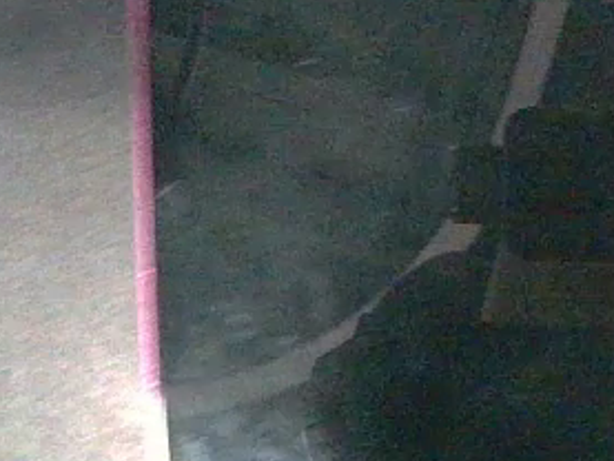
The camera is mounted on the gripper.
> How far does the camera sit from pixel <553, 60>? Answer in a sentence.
In this image, the depth of pixel <553, 60> is roughly 11.5 cm.
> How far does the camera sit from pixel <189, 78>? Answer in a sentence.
In this image, the depth of pixel <189, 78> is roughly 13.6 cm.
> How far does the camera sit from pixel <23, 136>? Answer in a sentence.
In this image, the depth of pixel <23, 136> is roughly 16.2 cm.
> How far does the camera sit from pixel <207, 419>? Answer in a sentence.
In this image, the depth of pixel <207, 419> is roughly 14.3 cm.
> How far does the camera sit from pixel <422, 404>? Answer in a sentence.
In this image, the depth of pixel <422, 404> is roughly 12.8 cm.
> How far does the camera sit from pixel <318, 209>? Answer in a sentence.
In this image, the depth of pixel <318, 209> is roughly 13.1 cm.
